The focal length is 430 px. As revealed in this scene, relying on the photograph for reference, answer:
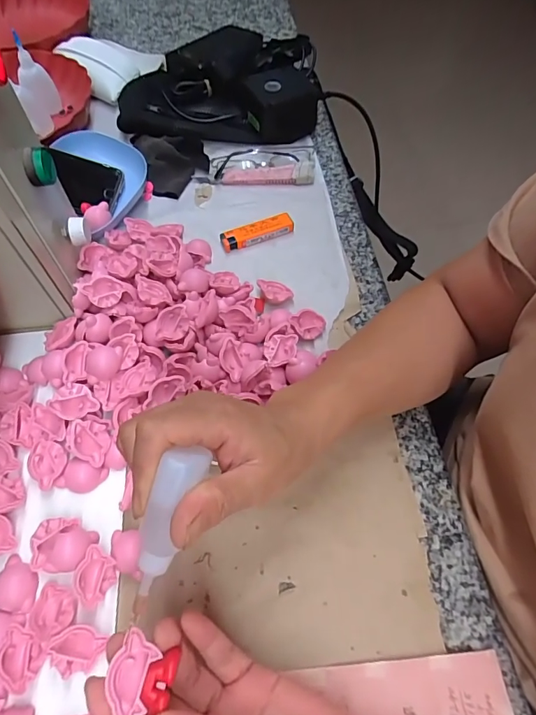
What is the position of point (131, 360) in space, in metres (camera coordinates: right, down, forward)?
(-0.119, 0.002, 0.364)

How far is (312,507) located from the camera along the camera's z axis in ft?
1.115

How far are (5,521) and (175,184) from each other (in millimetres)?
404

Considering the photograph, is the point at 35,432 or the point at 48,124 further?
the point at 48,124

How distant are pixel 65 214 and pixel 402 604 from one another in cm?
41.9

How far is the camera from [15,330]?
1.298 ft

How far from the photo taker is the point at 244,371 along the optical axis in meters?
0.374

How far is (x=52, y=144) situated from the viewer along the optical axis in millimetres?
482

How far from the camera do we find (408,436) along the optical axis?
1.214 ft

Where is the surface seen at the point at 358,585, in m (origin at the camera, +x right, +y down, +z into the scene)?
(0.063, 0.160, 0.318)

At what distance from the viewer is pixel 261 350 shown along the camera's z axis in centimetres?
39.9

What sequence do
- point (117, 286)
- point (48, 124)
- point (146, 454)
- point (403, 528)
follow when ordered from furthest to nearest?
1. point (48, 124)
2. point (117, 286)
3. point (403, 528)
4. point (146, 454)

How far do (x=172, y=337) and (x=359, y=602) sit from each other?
0.248 meters

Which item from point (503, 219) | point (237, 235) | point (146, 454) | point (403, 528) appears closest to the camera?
point (146, 454)

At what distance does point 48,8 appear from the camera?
73.9cm

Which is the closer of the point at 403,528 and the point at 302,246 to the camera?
the point at 403,528

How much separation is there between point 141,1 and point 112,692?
1.055 metres

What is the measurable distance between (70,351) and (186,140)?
0.332 meters

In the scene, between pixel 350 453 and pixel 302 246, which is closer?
pixel 350 453

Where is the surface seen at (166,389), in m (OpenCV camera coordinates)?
(-0.084, 0.025, 0.349)

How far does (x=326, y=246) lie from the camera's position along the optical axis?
1.529ft

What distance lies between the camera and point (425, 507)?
0.344 m

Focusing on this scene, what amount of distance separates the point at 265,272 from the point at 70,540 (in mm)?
299
